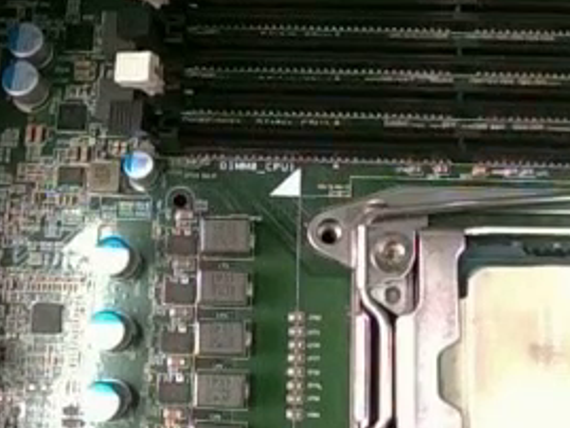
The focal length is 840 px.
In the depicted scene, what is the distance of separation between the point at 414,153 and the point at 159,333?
6.6 cm

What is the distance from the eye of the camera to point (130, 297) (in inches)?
6.96

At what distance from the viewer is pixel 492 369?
0.544ft

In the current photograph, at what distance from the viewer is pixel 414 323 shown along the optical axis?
0.553 ft

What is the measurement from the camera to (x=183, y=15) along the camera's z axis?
178 millimetres

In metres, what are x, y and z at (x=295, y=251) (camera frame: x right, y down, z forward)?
(0.002, 0.008, 0.178)

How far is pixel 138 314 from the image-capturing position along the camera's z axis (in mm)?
176

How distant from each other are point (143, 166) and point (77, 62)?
3.3 centimetres

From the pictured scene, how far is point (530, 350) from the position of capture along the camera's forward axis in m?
0.166

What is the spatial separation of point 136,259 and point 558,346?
0.087 m

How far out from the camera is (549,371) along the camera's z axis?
6.50 inches

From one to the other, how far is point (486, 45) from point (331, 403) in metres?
0.084

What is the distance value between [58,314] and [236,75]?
6.4cm

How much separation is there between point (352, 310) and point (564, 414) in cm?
4.6

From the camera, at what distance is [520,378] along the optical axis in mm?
165

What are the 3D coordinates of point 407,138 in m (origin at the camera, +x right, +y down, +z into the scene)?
(0.027, -0.016, 0.181)

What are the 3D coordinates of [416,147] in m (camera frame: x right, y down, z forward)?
(0.028, -0.015, 0.181)

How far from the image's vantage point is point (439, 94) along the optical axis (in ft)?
0.597
